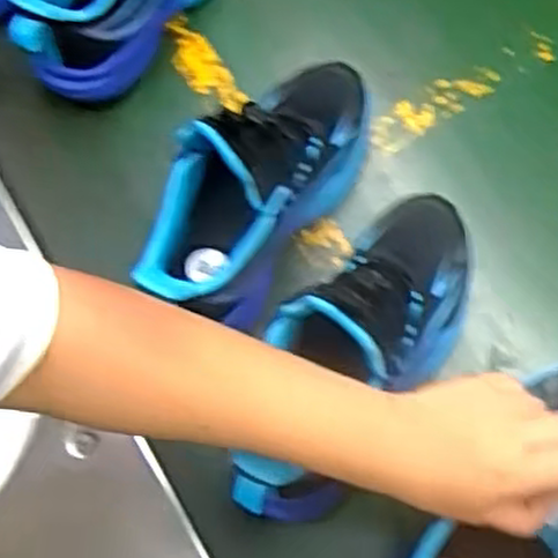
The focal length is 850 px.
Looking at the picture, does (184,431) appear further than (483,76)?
No

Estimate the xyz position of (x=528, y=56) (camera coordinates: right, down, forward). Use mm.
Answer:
(196, -176, 653)

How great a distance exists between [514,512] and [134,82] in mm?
439

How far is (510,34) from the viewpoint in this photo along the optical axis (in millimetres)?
659

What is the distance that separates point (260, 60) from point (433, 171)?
169 millimetres

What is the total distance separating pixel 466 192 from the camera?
63.1cm

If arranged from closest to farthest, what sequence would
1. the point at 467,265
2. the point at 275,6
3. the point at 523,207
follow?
the point at 467,265
the point at 523,207
the point at 275,6

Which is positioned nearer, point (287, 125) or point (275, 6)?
point (287, 125)

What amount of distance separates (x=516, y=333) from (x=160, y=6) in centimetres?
36.4

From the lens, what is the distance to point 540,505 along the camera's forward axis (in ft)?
1.420

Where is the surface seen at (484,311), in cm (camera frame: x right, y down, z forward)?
(14.8, 2.3, 60.4)

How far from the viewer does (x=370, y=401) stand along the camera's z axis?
1.414 ft

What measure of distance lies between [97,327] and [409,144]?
34.1 centimetres

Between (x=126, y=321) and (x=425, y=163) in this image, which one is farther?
(x=425, y=163)

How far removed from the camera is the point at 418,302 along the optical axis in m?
0.530

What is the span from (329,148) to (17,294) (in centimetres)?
28.5

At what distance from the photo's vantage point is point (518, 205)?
624mm

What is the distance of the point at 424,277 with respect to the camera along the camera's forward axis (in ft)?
1.797

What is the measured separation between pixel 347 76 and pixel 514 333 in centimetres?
22.0

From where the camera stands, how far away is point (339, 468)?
0.423 meters

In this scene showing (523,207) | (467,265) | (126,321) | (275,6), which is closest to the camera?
(126,321)

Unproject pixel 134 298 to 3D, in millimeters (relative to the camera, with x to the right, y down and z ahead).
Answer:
(-66, 9, 402)

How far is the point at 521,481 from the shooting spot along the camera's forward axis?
16.12 inches
